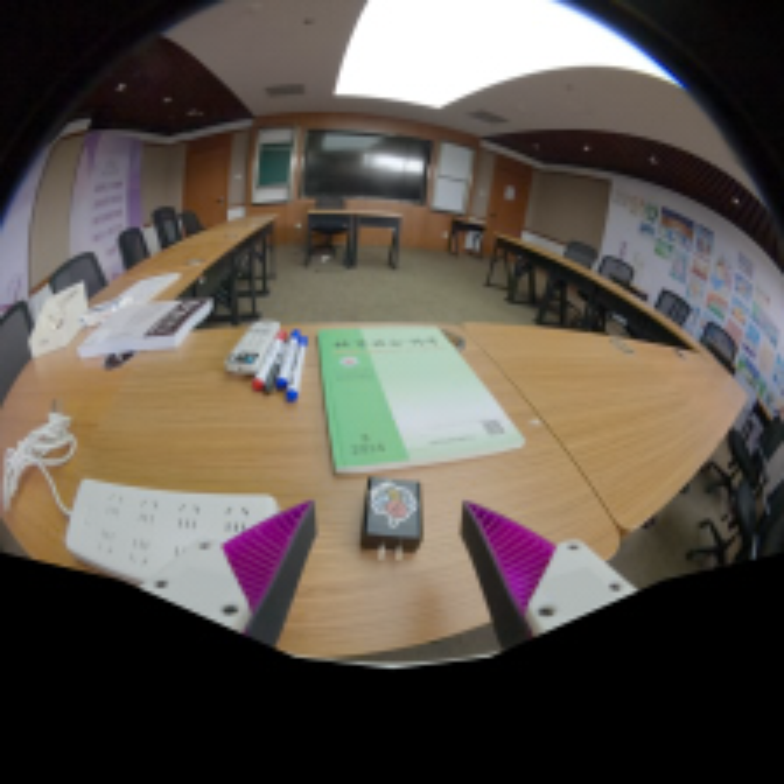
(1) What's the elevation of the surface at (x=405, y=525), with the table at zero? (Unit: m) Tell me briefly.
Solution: Relative to the table, the height of the surface at (x=405, y=525) is 0.031 m.
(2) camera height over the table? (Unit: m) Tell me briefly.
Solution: The camera is 0.227 m above the table.
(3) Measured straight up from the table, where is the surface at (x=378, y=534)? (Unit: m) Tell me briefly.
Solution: The surface at (x=378, y=534) is 0.029 m above the table.
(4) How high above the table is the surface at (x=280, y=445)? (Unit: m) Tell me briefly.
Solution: Measured up from the table, the surface at (x=280, y=445) is at 0.000 m.
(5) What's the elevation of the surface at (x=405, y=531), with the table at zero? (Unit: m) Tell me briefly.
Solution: Relative to the table, the height of the surface at (x=405, y=531) is 0.030 m.
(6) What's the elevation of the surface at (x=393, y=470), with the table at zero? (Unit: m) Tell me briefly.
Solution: Measured up from the table, the surface at (x=393, y=470) is at 0.000 m.
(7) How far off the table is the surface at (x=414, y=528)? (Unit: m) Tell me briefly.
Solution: Measured up from the table, the surface at (x=414, y=528) is at 0.030 m.
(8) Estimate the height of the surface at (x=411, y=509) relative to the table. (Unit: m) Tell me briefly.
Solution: Relative to the table, the height of the surface at (x=411, y=509) is 0.032 m.
